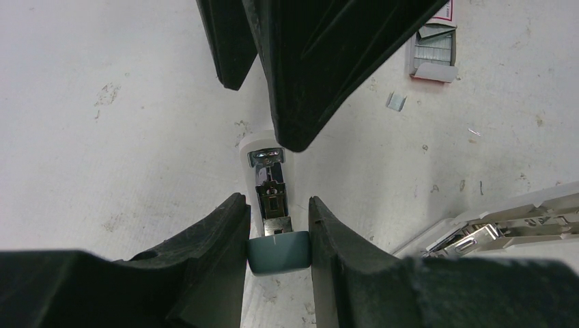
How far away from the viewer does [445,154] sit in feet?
0.860

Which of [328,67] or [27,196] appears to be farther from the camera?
[27,196]

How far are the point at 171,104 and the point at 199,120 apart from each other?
0.032 meters

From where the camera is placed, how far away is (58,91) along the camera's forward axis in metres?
0.283

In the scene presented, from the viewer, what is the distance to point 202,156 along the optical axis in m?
0.266

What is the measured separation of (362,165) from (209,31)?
0.164m

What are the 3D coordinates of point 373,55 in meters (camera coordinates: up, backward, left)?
(0.038, -0.101, -0.029)

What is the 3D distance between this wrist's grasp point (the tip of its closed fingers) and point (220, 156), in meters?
0.132

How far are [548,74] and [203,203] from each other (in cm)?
34.1

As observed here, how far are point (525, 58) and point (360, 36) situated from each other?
0.281m

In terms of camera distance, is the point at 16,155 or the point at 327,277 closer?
the point at 327,277

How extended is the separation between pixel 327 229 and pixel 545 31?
34.1 centimetres

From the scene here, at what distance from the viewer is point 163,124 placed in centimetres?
27.4

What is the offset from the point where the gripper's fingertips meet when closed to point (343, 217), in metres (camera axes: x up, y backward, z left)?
(-0.026, -0.103, -0.052)

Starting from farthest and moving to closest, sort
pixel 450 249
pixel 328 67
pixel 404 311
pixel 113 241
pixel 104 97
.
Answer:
pixel 104 97 > pixel 113 241 > pixel 450 249 > pixel 328 67 > pixel 404 311

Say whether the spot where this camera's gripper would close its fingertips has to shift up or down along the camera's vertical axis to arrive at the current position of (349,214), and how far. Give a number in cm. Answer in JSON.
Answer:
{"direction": "down", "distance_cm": 2.3}

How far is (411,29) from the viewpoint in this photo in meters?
0.094

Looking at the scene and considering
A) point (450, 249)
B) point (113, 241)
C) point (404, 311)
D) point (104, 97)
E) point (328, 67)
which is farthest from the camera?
point (104, 97)

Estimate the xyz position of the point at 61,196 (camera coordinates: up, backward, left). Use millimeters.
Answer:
(-26, -261, 203)

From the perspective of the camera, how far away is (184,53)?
0.288 metres

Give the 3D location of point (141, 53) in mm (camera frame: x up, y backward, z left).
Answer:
(113, -290, 144)

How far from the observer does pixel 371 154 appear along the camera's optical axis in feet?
0.864

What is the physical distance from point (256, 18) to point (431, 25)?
0.809 feet

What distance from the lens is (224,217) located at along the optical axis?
10.7 centimetres

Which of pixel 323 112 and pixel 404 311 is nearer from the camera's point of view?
pixel 404 311

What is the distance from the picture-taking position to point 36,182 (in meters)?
0.265

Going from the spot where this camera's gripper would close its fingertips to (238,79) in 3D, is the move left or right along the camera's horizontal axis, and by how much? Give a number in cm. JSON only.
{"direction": "left", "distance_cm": 2.6}
